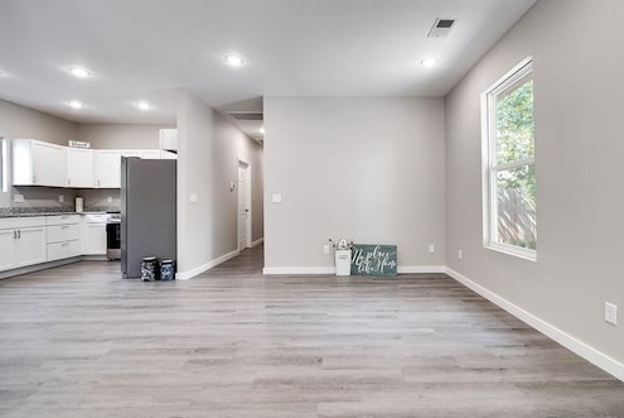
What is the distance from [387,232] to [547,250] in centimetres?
244

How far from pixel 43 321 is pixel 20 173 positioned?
12.1ft

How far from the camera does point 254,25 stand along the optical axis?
290 cm

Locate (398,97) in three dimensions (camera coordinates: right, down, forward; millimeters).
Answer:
(1316, -1648, 4613)

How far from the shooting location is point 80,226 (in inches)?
245

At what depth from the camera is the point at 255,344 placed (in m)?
2.39

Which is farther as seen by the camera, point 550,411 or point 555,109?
point 555,109

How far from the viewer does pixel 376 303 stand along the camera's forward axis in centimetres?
323

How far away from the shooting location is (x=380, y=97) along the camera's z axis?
15.2ft

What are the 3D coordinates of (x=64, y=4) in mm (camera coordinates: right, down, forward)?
(-1940, -1628, 2744)

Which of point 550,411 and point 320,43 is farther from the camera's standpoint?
point 320,43

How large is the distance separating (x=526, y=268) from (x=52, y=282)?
18.7 ft

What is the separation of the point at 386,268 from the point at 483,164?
1.94m

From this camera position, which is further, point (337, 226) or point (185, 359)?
point (337, 226)

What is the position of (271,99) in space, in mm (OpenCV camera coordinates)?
(-556, -1610, 4749)

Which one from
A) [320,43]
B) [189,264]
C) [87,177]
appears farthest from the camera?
[87,177]

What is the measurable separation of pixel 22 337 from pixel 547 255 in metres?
4.12

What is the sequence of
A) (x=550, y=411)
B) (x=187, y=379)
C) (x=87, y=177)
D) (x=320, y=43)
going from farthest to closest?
1. (x=87, y=177)
2. (x=320, y=43)
3. (x=187, y=379)
4. (x=550, y=411)

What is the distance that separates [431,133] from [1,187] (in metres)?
6.72

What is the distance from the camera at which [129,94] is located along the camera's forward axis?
16.2ft

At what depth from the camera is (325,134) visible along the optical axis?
470cm

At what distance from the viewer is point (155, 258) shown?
4.74 meters

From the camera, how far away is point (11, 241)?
4961 mm
